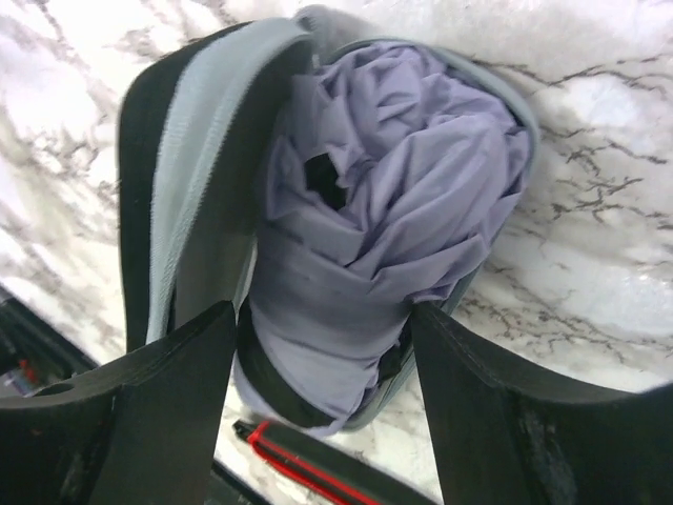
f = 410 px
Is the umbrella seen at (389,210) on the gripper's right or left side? right
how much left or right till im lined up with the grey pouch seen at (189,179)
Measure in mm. 29 left
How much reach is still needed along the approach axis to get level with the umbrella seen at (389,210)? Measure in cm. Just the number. 0.5
